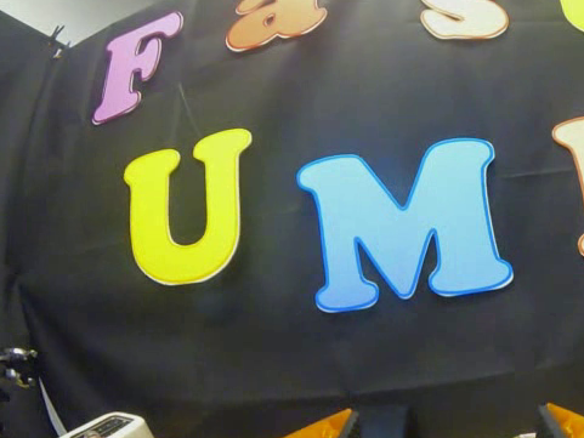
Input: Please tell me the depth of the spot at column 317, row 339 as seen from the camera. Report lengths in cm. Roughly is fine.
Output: 68cm.
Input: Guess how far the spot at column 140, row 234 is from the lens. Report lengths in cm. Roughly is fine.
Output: 80cm.
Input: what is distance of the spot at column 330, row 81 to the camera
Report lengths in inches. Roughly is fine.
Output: 29in.
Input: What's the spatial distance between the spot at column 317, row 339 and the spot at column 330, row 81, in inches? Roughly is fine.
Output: 22in.
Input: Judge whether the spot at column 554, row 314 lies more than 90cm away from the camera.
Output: No.
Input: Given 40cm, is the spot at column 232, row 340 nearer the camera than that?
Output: No.
